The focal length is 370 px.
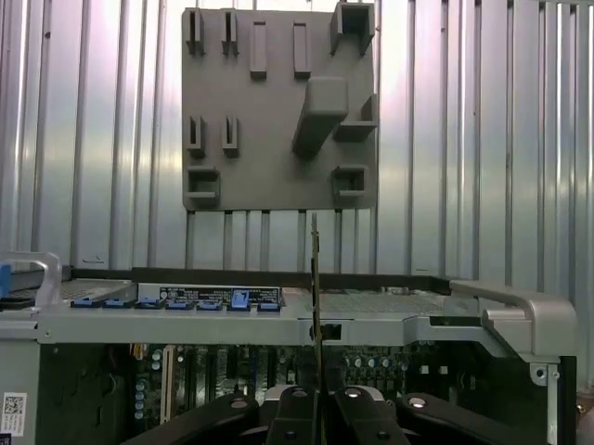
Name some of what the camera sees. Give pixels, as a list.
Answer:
- ram (315,279)

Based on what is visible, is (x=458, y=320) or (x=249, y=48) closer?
(x=458, y=320)

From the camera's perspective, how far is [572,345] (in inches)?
9.41

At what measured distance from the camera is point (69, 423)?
0.842 feet

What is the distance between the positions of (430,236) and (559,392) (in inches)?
7.81

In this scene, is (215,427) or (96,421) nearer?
(215,427)

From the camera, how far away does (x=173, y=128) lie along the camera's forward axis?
39.3 cm

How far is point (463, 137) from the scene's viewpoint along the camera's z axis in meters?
0.418

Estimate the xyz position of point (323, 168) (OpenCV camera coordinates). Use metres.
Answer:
(0.029, -0.064, 0.397)

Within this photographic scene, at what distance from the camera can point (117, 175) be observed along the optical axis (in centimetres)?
38.7

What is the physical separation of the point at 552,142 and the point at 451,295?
0.776ft

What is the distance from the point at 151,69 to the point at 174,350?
295 mm

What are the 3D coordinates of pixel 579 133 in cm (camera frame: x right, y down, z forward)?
(33.3, -11.0, 42.8)

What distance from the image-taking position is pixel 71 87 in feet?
1.265

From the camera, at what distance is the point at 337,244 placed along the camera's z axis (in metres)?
0.401

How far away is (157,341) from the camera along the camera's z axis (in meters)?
0.219

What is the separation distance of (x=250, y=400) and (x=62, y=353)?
198 millimetres

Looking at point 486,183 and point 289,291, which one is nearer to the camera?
point 289,291
